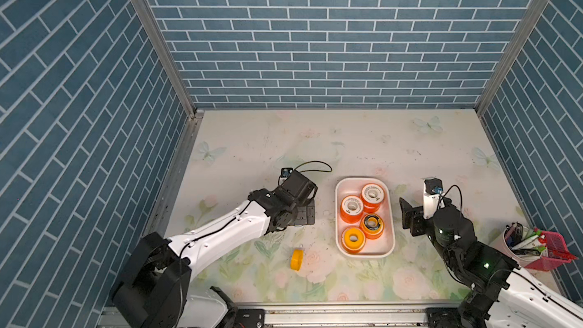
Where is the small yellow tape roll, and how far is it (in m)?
(296, 261), 0.810 m
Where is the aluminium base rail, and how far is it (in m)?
(436, 322), 0.752 m
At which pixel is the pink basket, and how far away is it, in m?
(556, 251), 0.801 m
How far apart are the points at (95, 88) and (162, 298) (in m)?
0.598
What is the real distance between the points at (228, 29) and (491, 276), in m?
0.973
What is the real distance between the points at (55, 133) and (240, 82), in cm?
61.9
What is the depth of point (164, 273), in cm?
41.5
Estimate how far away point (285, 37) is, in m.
1.026
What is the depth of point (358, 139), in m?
1.146
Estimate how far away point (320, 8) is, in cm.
94.3
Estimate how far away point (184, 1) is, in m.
0.928
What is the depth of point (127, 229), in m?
0.867
